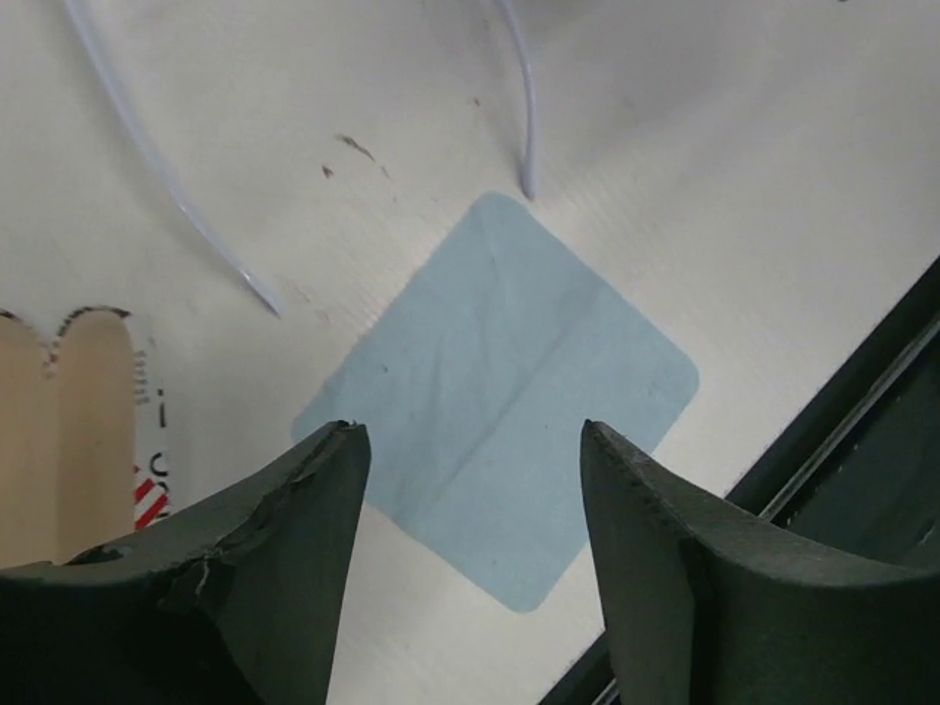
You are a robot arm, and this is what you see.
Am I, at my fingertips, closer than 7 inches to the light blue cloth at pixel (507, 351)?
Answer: Yes
